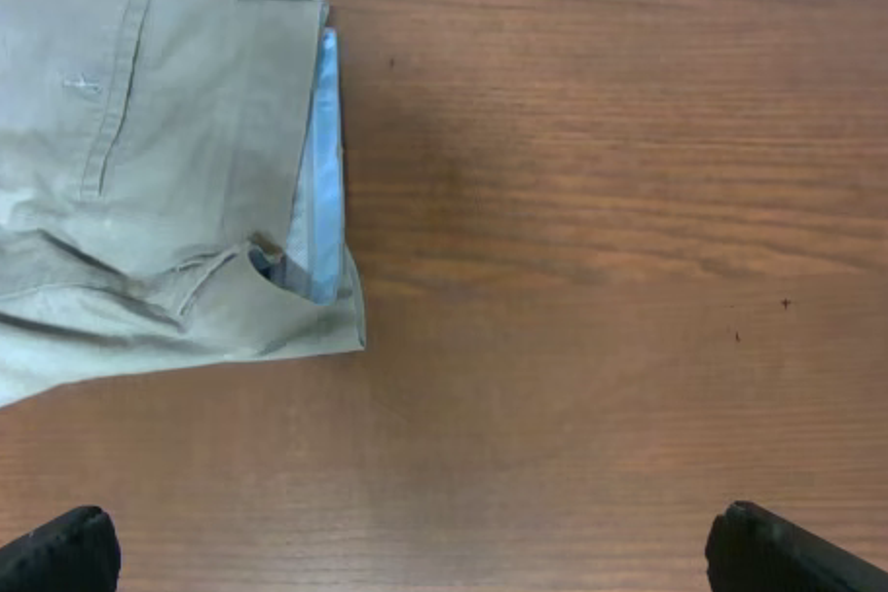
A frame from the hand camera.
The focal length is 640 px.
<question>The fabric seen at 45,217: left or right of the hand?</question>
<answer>left</answer>
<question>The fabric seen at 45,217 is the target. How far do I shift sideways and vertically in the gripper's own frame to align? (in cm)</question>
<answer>left: 20.2 and down: 3.1</answer>
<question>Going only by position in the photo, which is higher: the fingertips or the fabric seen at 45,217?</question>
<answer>the fabric seen at 45,217</answer>
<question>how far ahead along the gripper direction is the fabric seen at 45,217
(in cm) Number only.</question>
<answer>26.0</answer>
